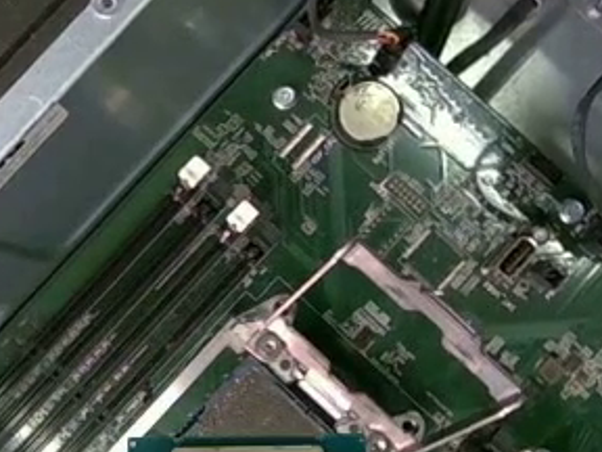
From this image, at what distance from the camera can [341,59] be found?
28.1 centimetres

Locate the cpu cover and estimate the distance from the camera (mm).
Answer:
(389, 331), 275 mm

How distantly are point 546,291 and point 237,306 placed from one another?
101mm

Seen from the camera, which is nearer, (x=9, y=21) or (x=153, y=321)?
(x=9, y=21)

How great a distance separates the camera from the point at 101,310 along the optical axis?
265mm

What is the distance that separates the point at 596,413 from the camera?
0.278m

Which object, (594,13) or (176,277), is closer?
(176,277)

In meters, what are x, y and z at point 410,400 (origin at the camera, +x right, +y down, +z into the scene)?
(0.035, 0.057, 0.273)

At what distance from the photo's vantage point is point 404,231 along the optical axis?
278 millimetres

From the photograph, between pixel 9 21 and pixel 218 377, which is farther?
pixel 218 377

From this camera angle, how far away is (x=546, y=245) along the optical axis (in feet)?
0.919

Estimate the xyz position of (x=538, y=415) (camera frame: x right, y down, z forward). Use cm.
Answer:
(7.6, 6.1, 27.6)

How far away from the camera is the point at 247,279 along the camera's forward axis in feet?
0.889

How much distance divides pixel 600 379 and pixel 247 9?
164 mm

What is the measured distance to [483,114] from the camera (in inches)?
11.16

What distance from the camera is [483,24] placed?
303mm

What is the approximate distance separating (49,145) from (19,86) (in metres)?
0.052

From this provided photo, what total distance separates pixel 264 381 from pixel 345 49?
11.3 cm
